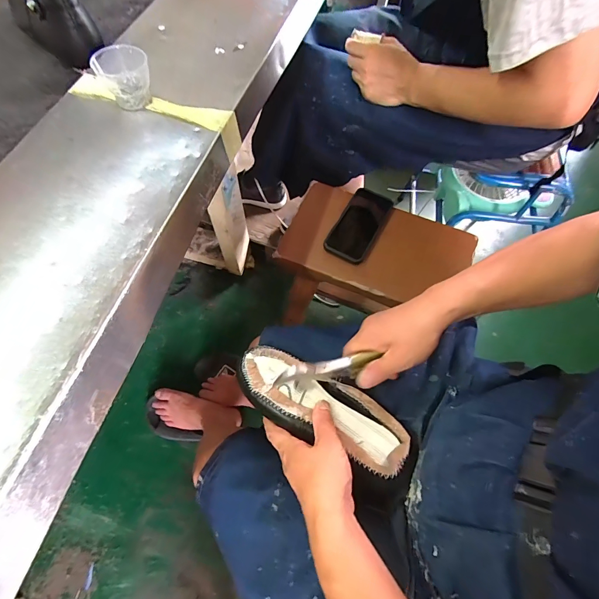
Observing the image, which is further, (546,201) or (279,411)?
(546,201)

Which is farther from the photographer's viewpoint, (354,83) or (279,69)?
(354,83)

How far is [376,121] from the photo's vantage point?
0.624 metres

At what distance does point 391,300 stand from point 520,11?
1.292 feet

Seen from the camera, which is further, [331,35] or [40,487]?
[331,35]

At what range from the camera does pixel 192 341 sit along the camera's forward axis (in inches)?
39.76

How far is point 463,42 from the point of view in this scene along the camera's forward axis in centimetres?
55.3

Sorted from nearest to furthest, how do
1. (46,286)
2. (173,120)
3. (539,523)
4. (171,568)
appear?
(539,523) < (46,286) < (173,120) < (171,568)

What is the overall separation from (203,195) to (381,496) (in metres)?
0.427

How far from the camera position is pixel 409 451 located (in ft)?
1.257

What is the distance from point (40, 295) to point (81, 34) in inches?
16.12

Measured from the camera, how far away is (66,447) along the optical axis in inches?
12.10

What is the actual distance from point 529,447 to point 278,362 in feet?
0.921

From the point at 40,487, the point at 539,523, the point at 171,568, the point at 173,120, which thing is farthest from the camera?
the point at 171,568

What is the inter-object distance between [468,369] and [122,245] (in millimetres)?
446

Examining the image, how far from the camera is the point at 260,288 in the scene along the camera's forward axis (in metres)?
1.149

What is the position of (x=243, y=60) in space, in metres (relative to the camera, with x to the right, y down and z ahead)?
(-0.084, -0.356, 0.513)

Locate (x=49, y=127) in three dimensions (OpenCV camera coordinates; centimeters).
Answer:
(-30.8, -21.2, 42.7)

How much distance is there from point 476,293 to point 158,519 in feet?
2.861

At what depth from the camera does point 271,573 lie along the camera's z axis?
395 mm

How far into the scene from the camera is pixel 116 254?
1.210 ft

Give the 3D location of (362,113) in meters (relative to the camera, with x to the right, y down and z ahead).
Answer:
(0.115, -0.340, 0.626)

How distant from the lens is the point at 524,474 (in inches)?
10.76
